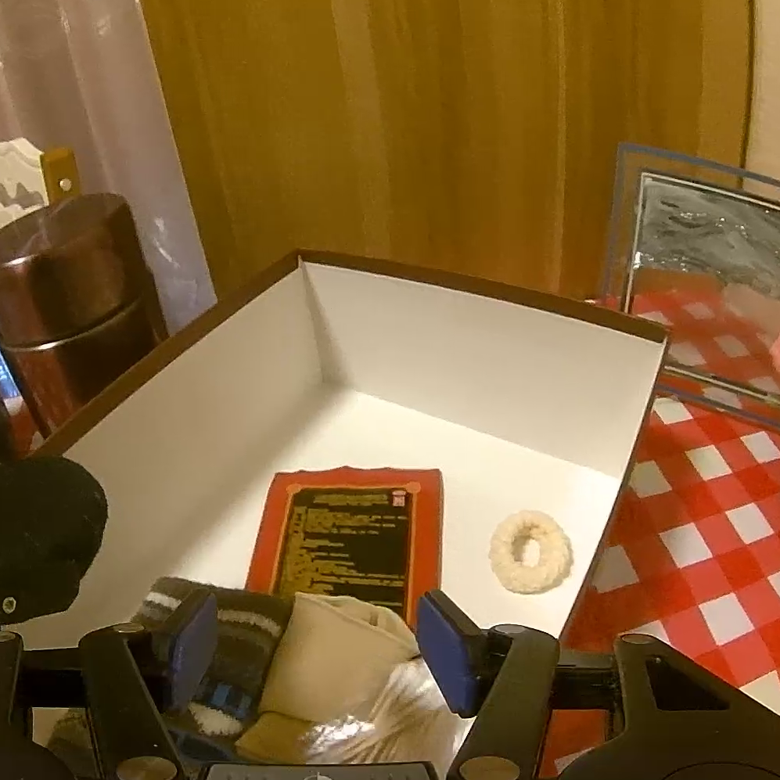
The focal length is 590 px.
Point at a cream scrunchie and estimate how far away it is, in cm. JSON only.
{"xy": [529, 551], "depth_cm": 31.0}
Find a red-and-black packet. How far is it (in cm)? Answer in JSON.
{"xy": [357, 539], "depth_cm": 33.5}
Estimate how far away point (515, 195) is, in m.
0.418
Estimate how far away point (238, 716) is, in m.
0.252
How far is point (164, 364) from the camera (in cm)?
31.4
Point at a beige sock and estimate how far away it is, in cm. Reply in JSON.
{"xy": [341, 648], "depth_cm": 27.1}
